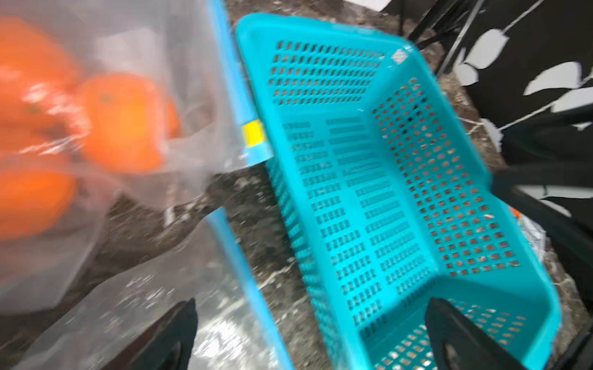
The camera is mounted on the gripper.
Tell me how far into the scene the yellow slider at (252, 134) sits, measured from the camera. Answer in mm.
Roughly 146mm.
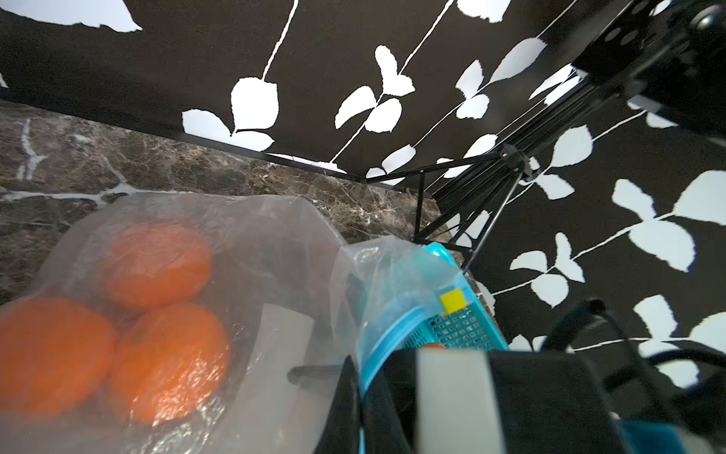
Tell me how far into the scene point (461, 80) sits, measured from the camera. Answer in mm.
Roughly 497mm.
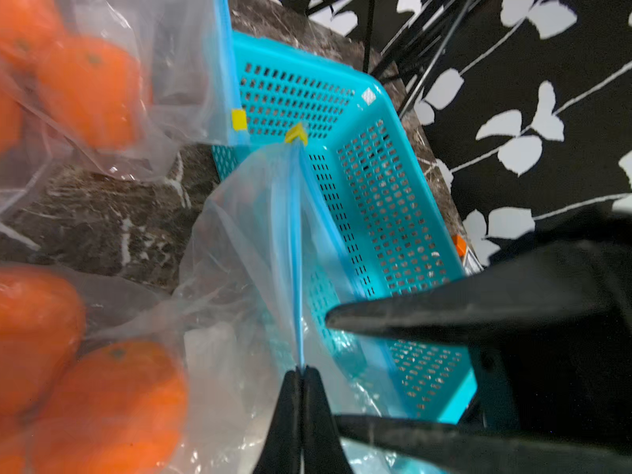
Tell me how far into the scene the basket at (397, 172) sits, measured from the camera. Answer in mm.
Roughly 370mm.
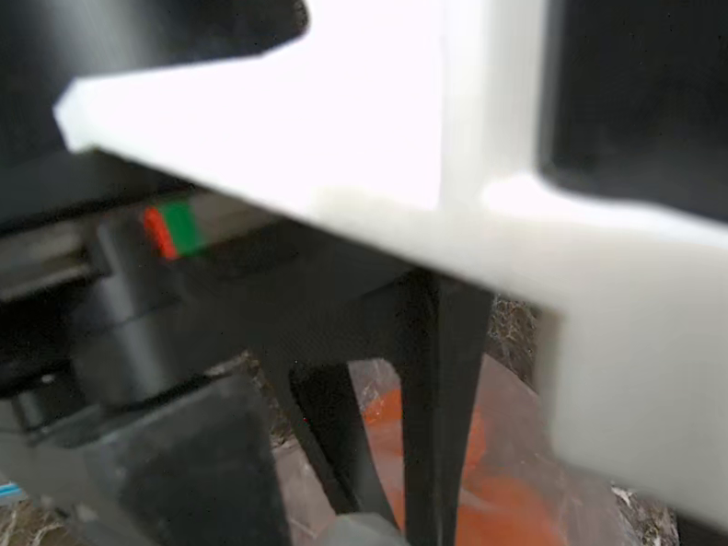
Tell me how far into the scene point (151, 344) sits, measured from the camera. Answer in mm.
Roughly 76mm.
